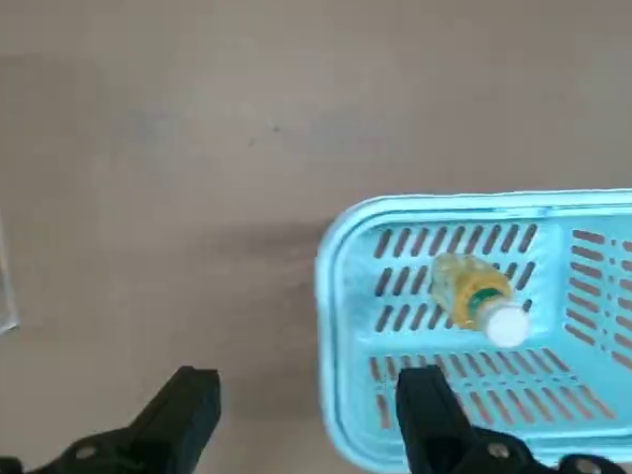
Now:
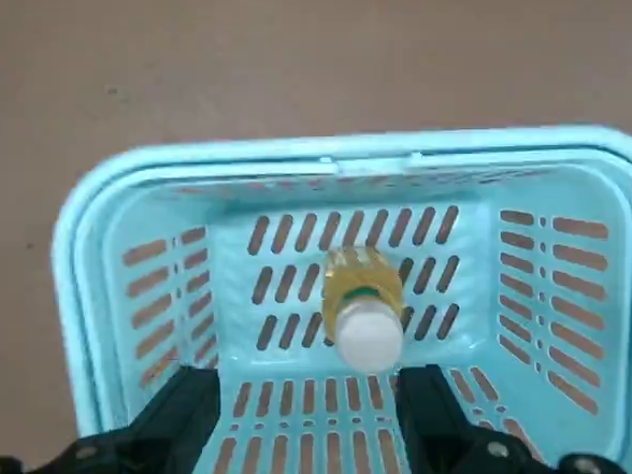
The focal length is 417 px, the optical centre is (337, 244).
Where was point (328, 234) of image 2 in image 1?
[436, 244]
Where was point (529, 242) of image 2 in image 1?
[599, 256]
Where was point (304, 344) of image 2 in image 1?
[412, 327]
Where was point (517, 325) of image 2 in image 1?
[583, 316]
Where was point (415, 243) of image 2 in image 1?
[502, 252]
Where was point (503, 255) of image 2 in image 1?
[573, 263]
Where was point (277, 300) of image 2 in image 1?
[394, 293]
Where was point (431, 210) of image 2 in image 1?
[516, 226]
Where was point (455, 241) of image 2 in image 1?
[533, 251]
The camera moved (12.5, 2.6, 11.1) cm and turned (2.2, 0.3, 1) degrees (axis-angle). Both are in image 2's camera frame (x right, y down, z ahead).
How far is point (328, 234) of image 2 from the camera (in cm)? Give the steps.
Match in image 1: (436, 244)
Lens distortion: small
Corrected for the turn = (436, 244) rotated by (-2.2, -0.3, -1) degrees = (434, 258)
Shift in x = 434 − 328 = 106 px
Pixels from centre = 434 − 337 = 97 px
Depth = (focal length × move right − pixels from centre × move ahead) ÷ shift = (417 × 12.5 − 97 × 11.1) ÷ 106 = (5212.5 − 1076.7) ÷ 106 = 4135.8 ÷ 106 = 39.0 cm
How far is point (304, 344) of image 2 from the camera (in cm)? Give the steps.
Match in image 1: (412, 327)
Lens distortion: small
Corrected for the turn = (412, 327) rotated by (-2.2, -0.3, -1) degrees = (412, 342)
Shift in x = 412 − 304 = 108 px
Pixels from centre = 412 − 337 = 75 px
Depth = (focal length × move right − pixels from centre × move ahead) ÷ shift = (417 × 12.5 − 75 × 11.1) ÷ 108 = (5212.5 − 832.5) ÷ 108 = 4380 ÷ 108 = 40.6 cm
